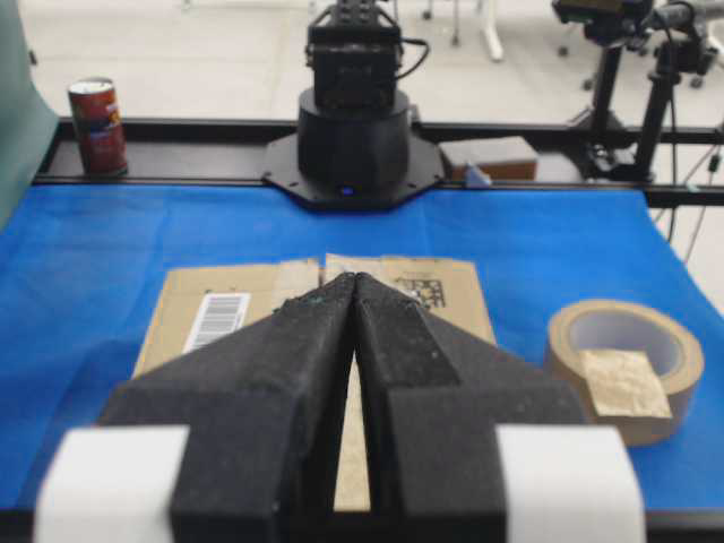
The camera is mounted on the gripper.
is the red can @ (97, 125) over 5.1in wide No.
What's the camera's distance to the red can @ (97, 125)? Around 82.5cm.
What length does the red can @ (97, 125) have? Probably 11.3cm.
